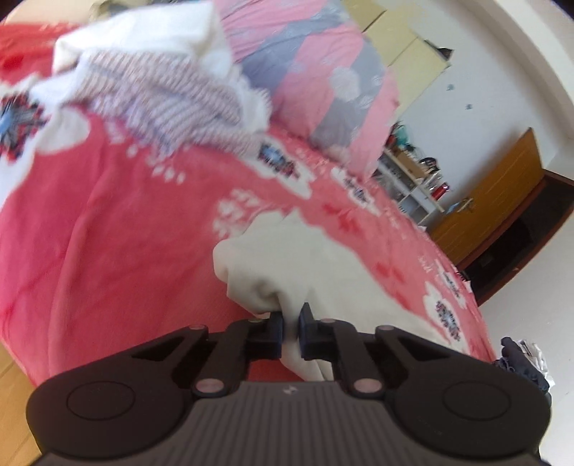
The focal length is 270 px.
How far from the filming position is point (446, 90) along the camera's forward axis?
1.963 m

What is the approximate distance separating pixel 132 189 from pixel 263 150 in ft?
1.226

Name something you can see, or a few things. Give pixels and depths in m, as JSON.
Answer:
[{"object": "pink bed", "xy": [108, 222], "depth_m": 0.170}]

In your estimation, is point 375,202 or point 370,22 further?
point 370,22

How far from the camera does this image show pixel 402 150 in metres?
2.050

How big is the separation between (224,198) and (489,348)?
105.2cm

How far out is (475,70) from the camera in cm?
175.2

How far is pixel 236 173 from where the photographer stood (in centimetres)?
38.4

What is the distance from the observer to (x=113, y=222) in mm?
174

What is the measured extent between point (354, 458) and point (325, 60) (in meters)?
0.825

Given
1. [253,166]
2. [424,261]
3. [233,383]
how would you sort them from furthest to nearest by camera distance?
1. [424,261]
2. [253,166]
3. [233,383]

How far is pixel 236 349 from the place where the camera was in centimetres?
7.9

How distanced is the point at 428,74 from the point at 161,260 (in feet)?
7.900

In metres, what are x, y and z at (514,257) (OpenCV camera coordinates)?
(2.583, 0.134, 2.253)

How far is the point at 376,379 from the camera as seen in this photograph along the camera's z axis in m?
0.062

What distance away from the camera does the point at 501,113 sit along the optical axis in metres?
1.858

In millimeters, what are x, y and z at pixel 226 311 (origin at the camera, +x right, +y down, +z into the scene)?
(-48, 51, 198)

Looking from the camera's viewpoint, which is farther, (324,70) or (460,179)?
(460,179)
